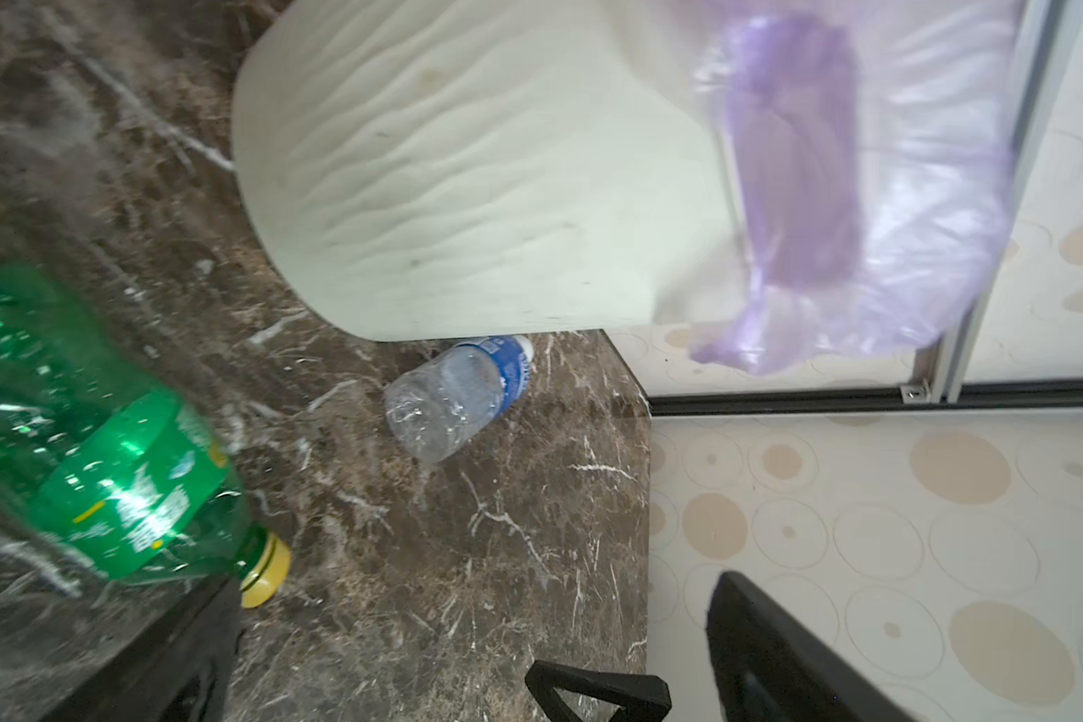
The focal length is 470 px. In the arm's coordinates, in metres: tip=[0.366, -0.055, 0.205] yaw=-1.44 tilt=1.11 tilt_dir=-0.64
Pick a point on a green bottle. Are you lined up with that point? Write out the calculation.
Green bottle: at (5, 391)
Where the gripper would land, going straight down: (156, 537)
Offset right in the picture: about -0.048 m
Offset up in the picture: about 0.046 m
Picture right, in the arm's axes = (cos(yaw), sin(yaw)) = (cos(-1.44), sin(-1.44)) = (0.130, -0.991)
Picture up, in the arm's axes = (-sin(yaw), cos(yaw)) = (0.991, 0.130)
Move = offset right * picture right + offset up * picture up = -0.048 * (0.130, -0.991) + 0.046 * (0.991, 0.130) = (0.039, 0.054) m
Goal = tip + move = (0.366, -0.055) + (0.039, 0.054) = (0.405, -0.001) m
Distance to move = sqrt(0.039^2 + 0.054^2) = 0.067 m
Lined up (within 0.02 m)? 0.067 >= 0.02, so no
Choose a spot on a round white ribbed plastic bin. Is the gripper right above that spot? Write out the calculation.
Round white ribbed plastic bin: at (484, 179)
Where the gripper would land, going straight down: (156, 537)
Offset right in the picture: about 0.052 m
Offset up in the picture: about 0.123 m
Picture right, in the arm's axes = (cos(yaw), sin(yaw)) = (cos(-1.44), sin(-1.44)) = (0.130, -0.991)
Picture up, in the arm's axes = (-sin(yaw), cos(yaw)) = (0.991, 0.130)
Move = offset right * picture right + offset up * picture up = 0.052 * (0.130, -0.991) + 0.123 * (0.991, 0.130) = (0.129, -0.036) m
Goal = tip + move = (0.366, -0.055) + (0.129, -0.036) = (0.495, -0.091) m
Distance to move = sqrt(0.129^2 + (-0.036)^2) = 0.134 m
Lined up (within 0.02 m)? 0.134 >= 0.02, so no
